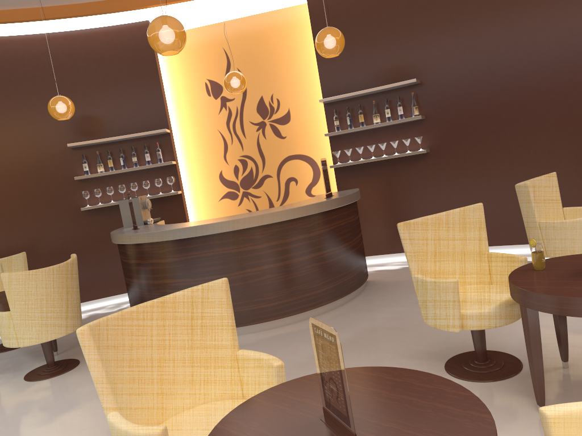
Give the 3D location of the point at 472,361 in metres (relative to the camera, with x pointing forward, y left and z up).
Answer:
(3.30, -1.19, -0.94)

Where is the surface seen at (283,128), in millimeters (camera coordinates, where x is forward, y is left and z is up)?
(7652, 116, 1359)

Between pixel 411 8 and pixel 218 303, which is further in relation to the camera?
pixel 411 8

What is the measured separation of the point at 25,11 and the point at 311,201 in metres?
4.49

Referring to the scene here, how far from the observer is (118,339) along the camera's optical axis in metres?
2.12

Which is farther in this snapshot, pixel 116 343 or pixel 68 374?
pixel 68 374

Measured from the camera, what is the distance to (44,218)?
6865 millimetres

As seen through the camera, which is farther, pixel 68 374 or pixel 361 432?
pixel 68 374

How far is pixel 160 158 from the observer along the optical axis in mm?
6981

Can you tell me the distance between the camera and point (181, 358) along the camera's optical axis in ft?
7.66

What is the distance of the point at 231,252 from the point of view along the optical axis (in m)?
4.64

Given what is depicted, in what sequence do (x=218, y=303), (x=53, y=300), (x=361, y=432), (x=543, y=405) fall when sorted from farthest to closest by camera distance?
(x=53, y=300) → (x=543, y=405) → (x=218, y=303) → (x=361, y=432)

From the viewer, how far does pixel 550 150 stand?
569cm

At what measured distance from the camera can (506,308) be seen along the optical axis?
296cm

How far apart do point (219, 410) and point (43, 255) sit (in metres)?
5.55

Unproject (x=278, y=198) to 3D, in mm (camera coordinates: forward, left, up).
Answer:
(7801, 198, 295)

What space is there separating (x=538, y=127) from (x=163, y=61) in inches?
212

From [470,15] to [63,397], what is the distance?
5.77m

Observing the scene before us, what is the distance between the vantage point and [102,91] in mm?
6974

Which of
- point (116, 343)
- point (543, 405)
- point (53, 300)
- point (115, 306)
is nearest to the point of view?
point (116, 343)

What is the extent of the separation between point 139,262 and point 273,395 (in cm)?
351

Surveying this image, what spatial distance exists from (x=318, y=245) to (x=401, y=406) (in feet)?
11.0

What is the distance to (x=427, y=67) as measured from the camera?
6.24 meters
